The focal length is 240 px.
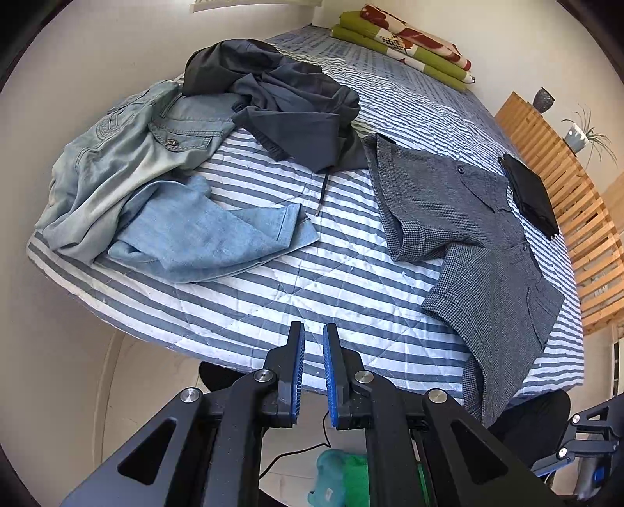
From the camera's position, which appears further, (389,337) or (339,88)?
(339,88)

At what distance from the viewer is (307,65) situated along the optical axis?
0.854 ft

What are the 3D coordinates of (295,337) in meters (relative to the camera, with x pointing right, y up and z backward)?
(-0.007, -0.030, -0.097)

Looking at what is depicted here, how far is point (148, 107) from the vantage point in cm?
21.4

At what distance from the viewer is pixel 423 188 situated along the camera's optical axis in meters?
0.34

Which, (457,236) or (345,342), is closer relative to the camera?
(345,342)

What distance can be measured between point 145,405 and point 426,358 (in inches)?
28.17

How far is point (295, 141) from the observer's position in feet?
0.88

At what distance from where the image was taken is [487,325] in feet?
0.67

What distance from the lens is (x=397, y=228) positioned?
0.921 feet

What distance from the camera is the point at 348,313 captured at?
0.23m

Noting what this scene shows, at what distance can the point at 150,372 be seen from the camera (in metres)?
0.53

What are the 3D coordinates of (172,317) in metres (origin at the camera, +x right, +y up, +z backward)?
(-0.128, -0.046, -0.188)

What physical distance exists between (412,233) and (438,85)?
1200 millimetres

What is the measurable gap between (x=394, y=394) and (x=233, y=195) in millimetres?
256

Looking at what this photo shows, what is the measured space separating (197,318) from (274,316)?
0.234 ft

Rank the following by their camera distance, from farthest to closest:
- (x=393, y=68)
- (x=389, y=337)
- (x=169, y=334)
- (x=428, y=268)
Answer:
1. (x=393, y=68)
2. (x=428, y=268)
3. (x=389, y=337)
4. (x=169, y=334)

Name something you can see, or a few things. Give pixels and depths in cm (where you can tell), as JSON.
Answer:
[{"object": "grey houndstooth pants", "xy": [468, 218], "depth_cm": 33.6}, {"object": "wooden slats", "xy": [577, 218]}, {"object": "striped bed", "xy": [272, 281], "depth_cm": 22.4}, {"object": "dark crumpled garment", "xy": [288, 105], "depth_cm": 27.2}]
